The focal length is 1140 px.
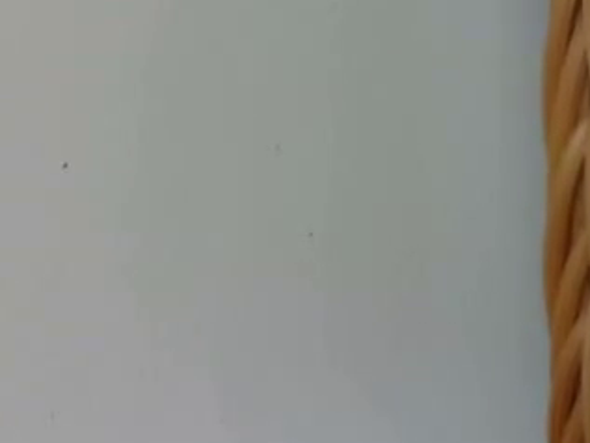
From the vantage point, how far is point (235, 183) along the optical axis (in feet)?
0.806

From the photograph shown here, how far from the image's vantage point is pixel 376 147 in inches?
10.32

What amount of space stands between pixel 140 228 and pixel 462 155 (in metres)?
0.083

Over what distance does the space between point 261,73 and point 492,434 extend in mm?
104

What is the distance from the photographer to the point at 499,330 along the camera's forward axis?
0.278 meters

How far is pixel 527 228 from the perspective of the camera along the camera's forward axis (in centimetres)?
28.2

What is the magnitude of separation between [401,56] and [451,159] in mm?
28

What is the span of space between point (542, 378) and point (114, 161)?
0.122 metres

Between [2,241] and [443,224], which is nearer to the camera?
[2,241]

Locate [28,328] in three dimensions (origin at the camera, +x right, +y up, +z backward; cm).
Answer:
(-5.2, -2.1, -22.6)

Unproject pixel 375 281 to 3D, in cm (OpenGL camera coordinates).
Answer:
(1.8, -1.4, -26.2)

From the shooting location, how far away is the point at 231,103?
24.5 cm

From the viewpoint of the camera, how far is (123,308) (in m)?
0.234

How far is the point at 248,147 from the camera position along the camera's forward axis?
9.73 inches

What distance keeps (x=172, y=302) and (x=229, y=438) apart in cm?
3.2

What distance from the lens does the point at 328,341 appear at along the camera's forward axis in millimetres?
256

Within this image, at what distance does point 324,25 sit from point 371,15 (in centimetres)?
1.3

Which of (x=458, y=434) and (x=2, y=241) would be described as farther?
(x=458, y=434)

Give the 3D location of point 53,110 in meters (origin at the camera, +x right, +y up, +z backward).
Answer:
(-0.048, 0.022, -0.227)

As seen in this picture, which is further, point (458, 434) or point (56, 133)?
point (458, 434)

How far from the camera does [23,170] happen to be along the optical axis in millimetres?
225
